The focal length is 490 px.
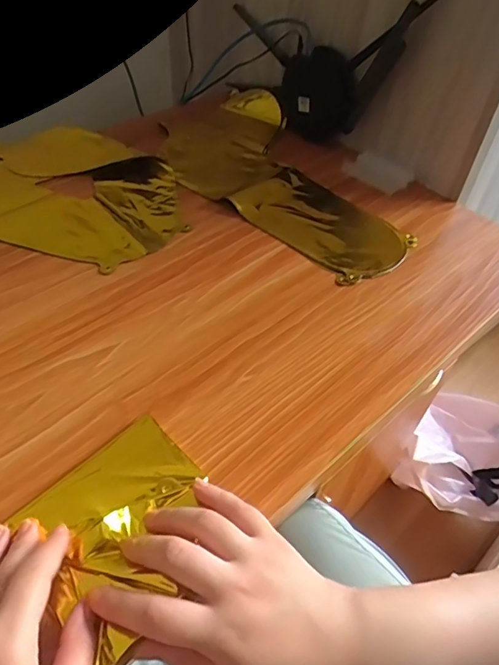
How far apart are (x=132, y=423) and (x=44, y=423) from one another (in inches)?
2.63

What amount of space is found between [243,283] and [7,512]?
0.926 ft

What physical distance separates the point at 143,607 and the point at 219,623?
4.2cm

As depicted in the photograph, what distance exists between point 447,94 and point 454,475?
2.486 ft

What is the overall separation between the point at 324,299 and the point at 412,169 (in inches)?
10.67

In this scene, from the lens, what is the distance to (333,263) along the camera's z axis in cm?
52.8

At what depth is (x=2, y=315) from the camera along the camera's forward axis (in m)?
0.44

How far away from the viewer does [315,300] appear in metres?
0.48

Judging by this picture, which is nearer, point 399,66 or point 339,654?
point 339,654

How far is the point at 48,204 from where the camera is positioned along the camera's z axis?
0.57m

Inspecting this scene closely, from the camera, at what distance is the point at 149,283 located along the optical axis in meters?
0.48

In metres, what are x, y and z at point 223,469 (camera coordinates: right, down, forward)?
(-0.019, 0.100, 0.360)

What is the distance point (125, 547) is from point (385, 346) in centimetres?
27.2

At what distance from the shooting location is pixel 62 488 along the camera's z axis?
339 mm

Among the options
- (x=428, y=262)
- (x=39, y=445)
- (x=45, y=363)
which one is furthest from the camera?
(x=428, y=262)

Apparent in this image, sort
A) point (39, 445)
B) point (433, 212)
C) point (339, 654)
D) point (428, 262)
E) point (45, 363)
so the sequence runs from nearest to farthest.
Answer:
1. point (339, 654)
2. point (39, 445)
3. point (45, 363)
4. point (428, 262)
5. point (433, 212)

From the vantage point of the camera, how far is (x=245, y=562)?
0.29 metres

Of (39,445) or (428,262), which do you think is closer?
(39,445)

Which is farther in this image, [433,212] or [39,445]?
[433,212]

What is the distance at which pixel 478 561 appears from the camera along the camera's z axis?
0.96 m

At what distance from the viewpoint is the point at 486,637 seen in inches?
11.91

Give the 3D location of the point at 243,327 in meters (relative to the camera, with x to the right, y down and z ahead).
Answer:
(-0.006, -0.005, 0.455)

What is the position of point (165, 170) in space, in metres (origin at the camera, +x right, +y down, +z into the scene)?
(-0.106, -0.205, 0.620)
